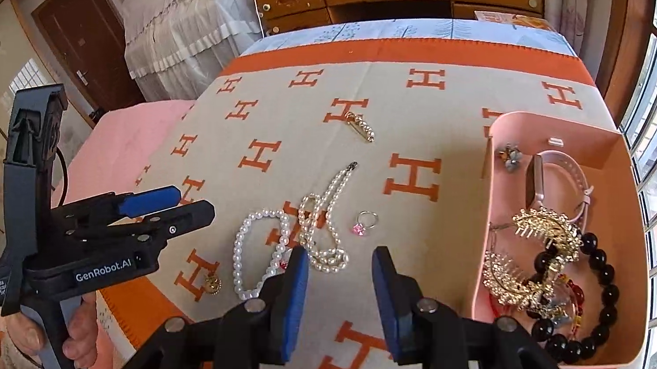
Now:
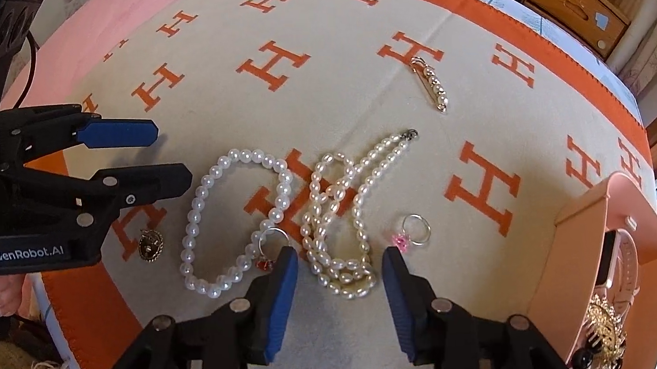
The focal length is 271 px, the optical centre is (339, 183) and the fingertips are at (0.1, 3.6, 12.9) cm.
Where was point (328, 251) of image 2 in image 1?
[317, 248]
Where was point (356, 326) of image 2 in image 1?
[346, 287]
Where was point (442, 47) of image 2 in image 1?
[366, 95]
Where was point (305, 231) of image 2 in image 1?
[303, 243]
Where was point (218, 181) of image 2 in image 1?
[246, 234]
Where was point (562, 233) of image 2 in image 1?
[487, 180]
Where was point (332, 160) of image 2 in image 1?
[308, 199]
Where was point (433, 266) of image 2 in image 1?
[385, 237]
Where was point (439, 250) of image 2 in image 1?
[387, 226]
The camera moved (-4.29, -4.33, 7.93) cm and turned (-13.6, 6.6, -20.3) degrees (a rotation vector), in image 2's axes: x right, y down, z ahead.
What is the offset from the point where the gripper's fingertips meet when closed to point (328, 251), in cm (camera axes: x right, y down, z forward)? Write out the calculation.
In image 1: (317, 248)
Lens distortion: small
Without the rotation = (317, 248) rotated by (13.6, -6.6, 20.3) degrees = (277, 167)
Disparity in y = 167 − 251 = -84 px
Pixels from centre = 167 − 183 = -16 px
Depth = (focal length × move down − pixels from centre × move ahead) ÷ disparity = (271 × (-4.33) − (-16) × 7.93) ÷ (-84) = (-1173.43 − (-126.88)) ÷ (-84) = -1046.55 ÷ (-84) = 12.5 cm
Right of the camera = (x − centre x) × depth ÷ focal length = (328 − 339) × 12.5 ÷ 271 = -0.5 cm
Down from the camera = (y − centre y) × depth ÷ focal length = (251 − 183) × 12.5 ÷ 271 = 3.1 cm
Offset = (right, down, depth) − fingertips = (-0.5, 3.1, 12.5) − (0.1, 3.6, 12.9) = (-0.6, -0.5, -0.4) cm
Between the fingers? yes
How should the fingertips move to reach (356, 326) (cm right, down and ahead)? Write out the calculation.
In image 1: (346, 287)
Lens distortion: large, but it has little effect on this depth
Without the rotation = (346, 287) rotated by (13.6, -6.6, 20.3) degrees = (292, 211)
Disparity in y = 211 − 326 = -115 px
Pixels from centre = 211 − 183 = 28 px
Depth = (focal length × move down − pixels from centre × move ahead) ÷ disparity = (271 × (-4.33) − 28 × 7.93) ÷ (-115) = (-1173.43 − 222.04) ÷ (-115) = -1395.47 ÷ (-115) = 12.1 cm
Right of the camera ≈ 0.9 cm
Down from the camera ≈ 7.1 cm
Offset = (right, down, depth) − fingertips = (0.9, 7.1, 12.1) − (0.1, 3.6, 12.9) = (0.8, 3.5, -0.8) cm
Between the fingers? no
